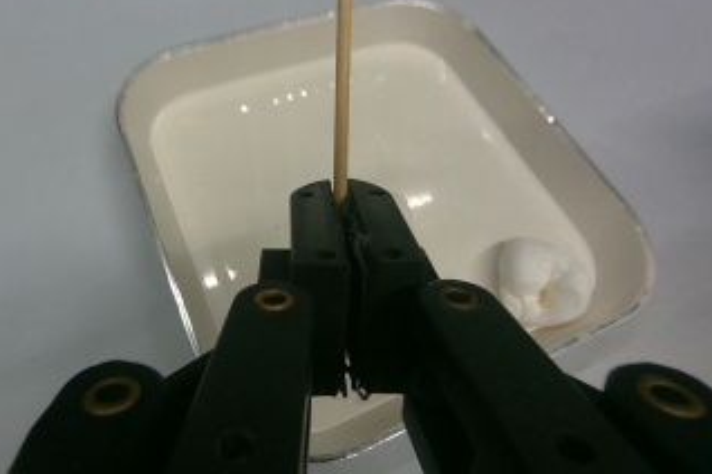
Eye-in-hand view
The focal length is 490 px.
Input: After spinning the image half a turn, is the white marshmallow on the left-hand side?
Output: yes
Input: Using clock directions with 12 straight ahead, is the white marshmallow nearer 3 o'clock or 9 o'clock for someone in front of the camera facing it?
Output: 9 o'clock
